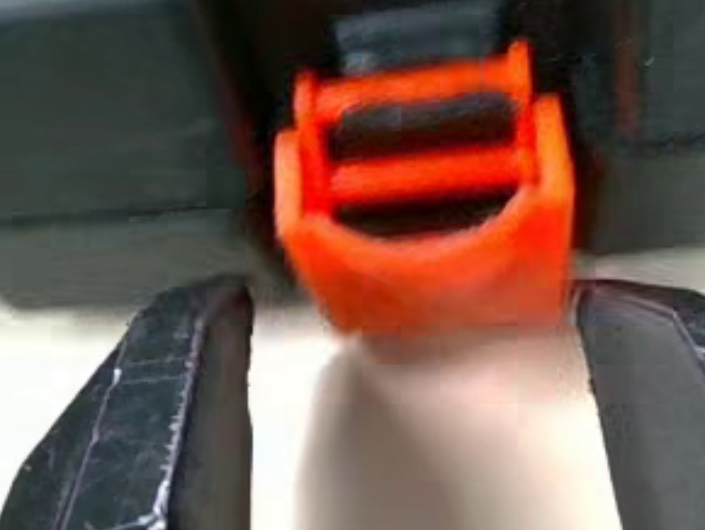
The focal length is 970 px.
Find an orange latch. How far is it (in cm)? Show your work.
Location: (424, 178)
Edges: (277, 206), (572, 178)
Size in pixels = sqrt((572 - 277)^2 + (206 - 178)^2) = 296 px
True size ≈ 2.8 cm
Distance = focal length * true size / size in pixels = 970 * 2.8 / 296 = 9.2 cm
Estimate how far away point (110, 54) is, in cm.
8.3
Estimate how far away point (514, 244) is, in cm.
9.4
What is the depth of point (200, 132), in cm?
9.0
